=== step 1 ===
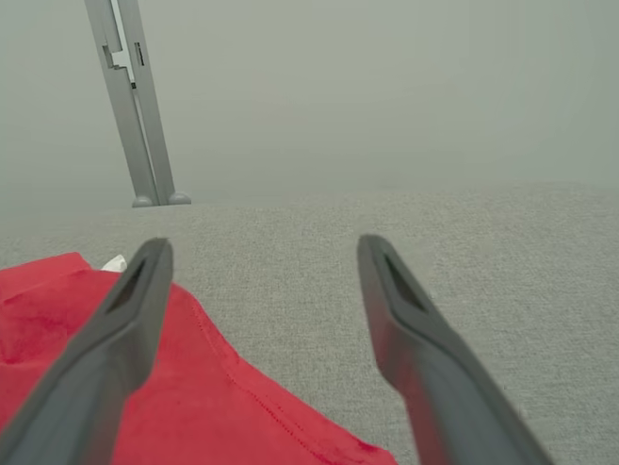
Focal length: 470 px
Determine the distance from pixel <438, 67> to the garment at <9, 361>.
70.7 centimetres
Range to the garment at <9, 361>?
19.2 centimetres
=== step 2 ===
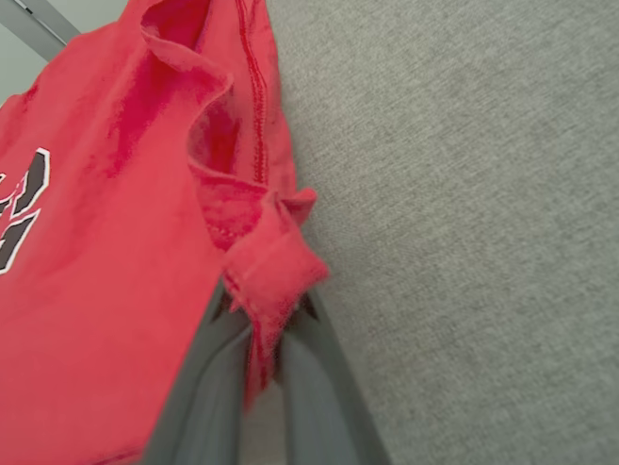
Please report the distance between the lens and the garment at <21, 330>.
16.5 centimetres
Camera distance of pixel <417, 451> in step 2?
11.5 centimetres
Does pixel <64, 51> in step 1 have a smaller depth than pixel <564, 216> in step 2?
No
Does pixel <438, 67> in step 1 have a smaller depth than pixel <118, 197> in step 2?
No
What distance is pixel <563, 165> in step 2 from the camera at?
12.7 centimetres
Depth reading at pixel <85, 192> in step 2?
19.4 centimetres
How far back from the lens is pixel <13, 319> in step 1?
20.2 centimetres
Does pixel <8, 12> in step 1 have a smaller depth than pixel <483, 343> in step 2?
No
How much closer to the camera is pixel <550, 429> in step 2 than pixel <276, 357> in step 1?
17.3 centimetres
